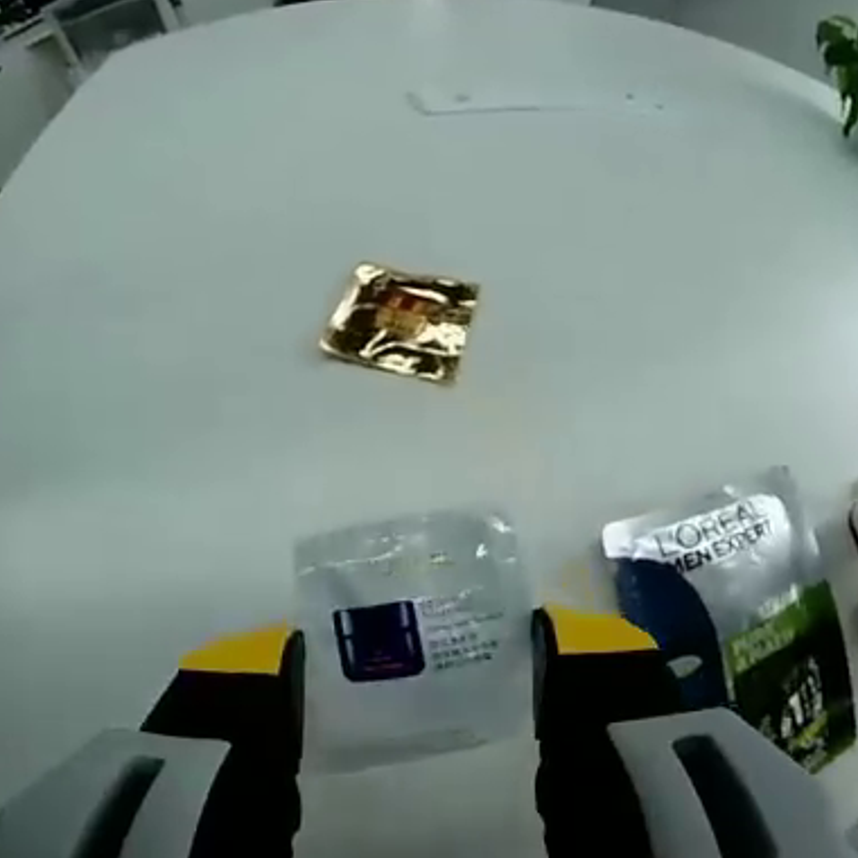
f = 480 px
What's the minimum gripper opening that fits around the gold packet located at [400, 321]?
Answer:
Approx. 6.5 centimeters.
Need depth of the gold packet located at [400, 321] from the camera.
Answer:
Approx. 22.7 centimeters.
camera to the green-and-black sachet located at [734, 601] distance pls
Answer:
Approx. 14.9 centimeters.
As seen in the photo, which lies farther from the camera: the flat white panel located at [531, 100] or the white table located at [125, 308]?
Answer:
The flat white panel.
